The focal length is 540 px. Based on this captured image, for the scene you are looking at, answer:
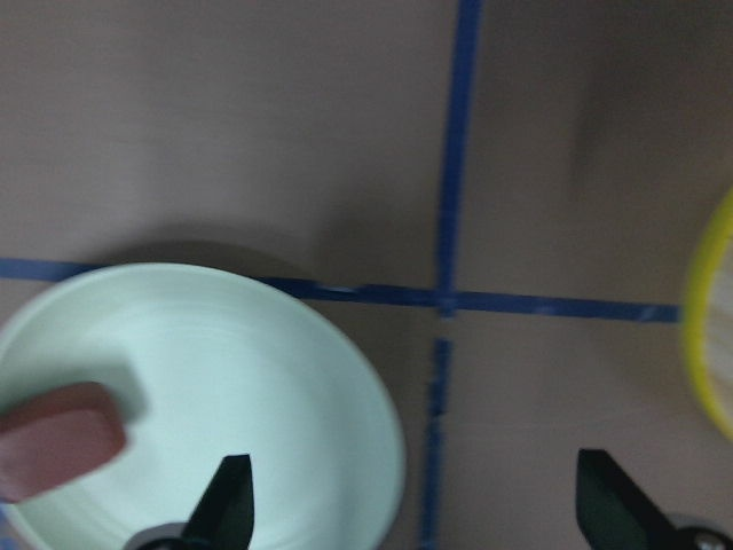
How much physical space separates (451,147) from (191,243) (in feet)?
0.428

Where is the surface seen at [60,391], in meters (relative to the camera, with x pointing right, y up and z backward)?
(-0.153, -0.057, -0.258)

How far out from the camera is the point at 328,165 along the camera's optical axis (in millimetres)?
248

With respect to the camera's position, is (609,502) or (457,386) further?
(457,386)

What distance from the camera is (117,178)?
23.6cm

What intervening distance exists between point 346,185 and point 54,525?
23.2cm

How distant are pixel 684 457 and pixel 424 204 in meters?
0.229

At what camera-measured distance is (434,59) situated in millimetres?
237

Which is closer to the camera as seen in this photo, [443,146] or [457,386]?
[443,146]

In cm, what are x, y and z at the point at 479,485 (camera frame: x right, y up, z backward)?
(6.2, -12.7, -32.2)

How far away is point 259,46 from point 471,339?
178 mm

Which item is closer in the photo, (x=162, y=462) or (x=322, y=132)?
(x=322, y=132)

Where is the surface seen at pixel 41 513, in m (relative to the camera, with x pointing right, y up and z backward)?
(-0.172, -0.124, -0.274)

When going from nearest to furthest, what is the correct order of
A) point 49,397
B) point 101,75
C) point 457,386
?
point 101,75 → point 49,397 → point 457,386

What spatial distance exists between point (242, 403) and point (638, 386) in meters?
0.223

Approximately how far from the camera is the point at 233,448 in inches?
11.38

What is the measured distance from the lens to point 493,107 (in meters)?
0.249

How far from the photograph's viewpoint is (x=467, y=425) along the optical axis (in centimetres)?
30.5

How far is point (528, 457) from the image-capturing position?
1.042 feet

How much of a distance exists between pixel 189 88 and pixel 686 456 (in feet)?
1.125

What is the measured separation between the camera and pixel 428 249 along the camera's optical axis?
271 mm

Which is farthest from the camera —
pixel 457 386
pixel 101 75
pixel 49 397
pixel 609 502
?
pixel 457 386

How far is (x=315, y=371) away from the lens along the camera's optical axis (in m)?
0.279
